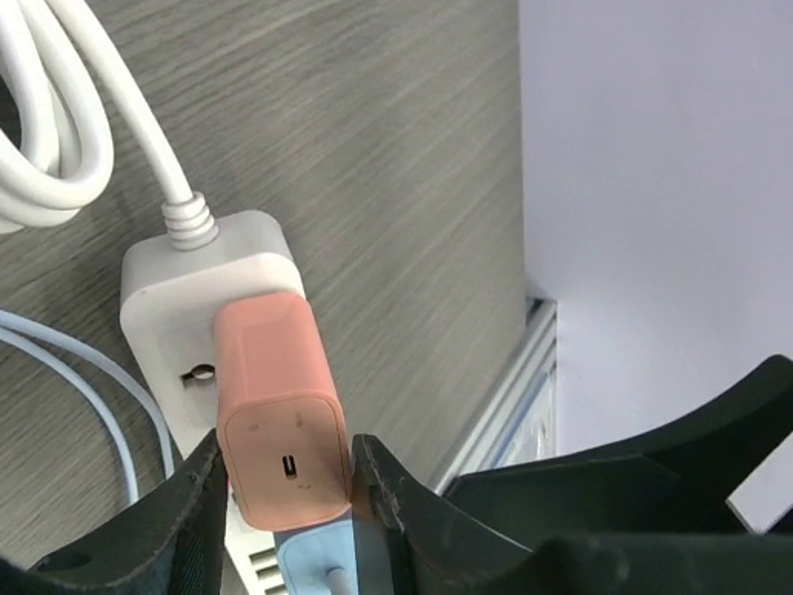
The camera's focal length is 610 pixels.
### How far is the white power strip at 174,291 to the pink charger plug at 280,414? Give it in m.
~0.049 m

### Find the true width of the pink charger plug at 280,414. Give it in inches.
Approximately 1.0 in.

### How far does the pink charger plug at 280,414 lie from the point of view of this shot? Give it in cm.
Approximately 12.5 cm.

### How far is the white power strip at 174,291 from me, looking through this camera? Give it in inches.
6.0 in from the camera.

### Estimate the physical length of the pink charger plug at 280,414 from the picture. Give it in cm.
It's 5.8 cm long.

